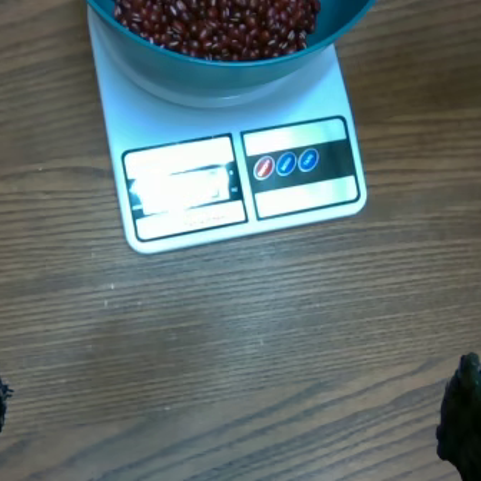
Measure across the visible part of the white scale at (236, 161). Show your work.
Physical span ≈ 15.0 cm
Opposite edges: (108, 134), (345, 93)
Span in pixels = √((345 - 108)² + (134 - 93)²) = 241 px
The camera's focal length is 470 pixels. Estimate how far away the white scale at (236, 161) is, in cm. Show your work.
Distance = focal length · physical span / span in pixels = 470 · 15.0 / 241 = 29.3 cm
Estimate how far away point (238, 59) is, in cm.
25.8
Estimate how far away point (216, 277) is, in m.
0.29
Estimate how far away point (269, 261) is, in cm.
29.8
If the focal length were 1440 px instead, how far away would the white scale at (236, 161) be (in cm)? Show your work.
Distance = focal length · physical span / span in pixels = 1440 · 15.0 / 241 = 89.6 cm
